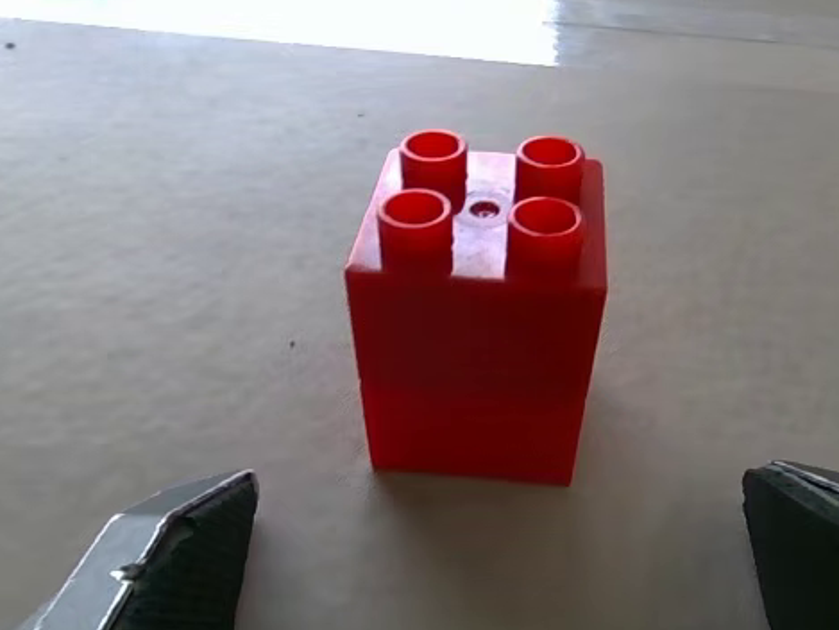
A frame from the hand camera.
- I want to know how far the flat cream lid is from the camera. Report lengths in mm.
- I can't answer that: there isn't a flat cream lid in the photo.
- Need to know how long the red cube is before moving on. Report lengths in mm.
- Roughly 47 mm.
